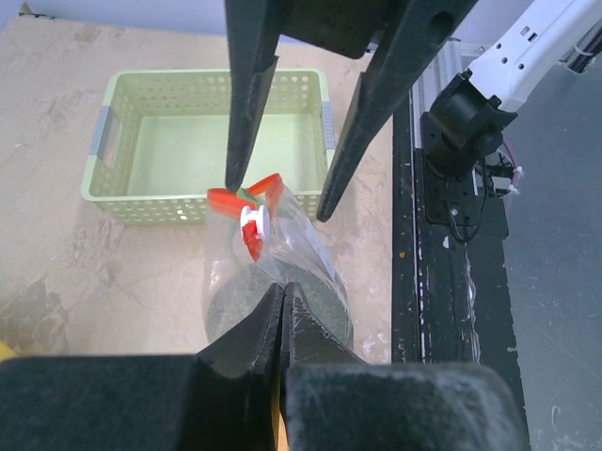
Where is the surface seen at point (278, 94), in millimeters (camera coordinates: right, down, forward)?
(-40, -202, 549)

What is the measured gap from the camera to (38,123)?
55.8cm

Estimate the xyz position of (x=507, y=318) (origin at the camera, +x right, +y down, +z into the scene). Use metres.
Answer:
(0.246, 0.109, 0.442)

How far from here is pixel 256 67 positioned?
121 mm

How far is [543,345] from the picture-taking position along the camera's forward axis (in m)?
0.430

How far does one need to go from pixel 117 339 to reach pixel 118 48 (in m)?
0.513

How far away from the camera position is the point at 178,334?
42.6cm

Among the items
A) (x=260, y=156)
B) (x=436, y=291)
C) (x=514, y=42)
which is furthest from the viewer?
(x=260, y=156)

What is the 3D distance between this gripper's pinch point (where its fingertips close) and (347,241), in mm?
348

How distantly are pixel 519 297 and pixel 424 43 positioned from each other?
0.437 meters

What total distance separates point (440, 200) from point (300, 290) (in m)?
0.430

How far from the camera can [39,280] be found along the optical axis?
0.448 meters

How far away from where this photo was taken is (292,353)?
7.8cm

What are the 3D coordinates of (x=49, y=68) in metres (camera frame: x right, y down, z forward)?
(-0.435, -0.273, 0.613)

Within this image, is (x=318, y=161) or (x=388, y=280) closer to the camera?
(x=388, y=280)

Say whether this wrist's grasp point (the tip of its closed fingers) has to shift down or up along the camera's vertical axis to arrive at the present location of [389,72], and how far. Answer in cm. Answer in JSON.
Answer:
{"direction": "up", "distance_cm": 7.6}

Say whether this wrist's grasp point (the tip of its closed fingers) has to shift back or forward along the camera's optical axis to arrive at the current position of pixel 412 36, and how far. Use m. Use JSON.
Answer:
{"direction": "back", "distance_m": 0.036}

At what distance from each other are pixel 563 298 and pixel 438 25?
0.474m

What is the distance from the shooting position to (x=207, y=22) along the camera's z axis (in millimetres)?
683

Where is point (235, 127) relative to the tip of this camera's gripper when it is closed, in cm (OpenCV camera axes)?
(-1.7, -6.2, -1.5)

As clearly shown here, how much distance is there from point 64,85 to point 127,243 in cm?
32.8

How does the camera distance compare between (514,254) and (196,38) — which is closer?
(514,254)

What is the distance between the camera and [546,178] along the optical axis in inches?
21.20

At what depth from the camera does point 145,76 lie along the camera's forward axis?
504 millimetres

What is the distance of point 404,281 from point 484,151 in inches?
7.37

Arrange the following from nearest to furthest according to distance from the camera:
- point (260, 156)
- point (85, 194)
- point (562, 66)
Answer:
1. point (85, 194)
2. point (260, 156)
3. point (562, 66)

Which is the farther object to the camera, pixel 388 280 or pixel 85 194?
pixel 388 280
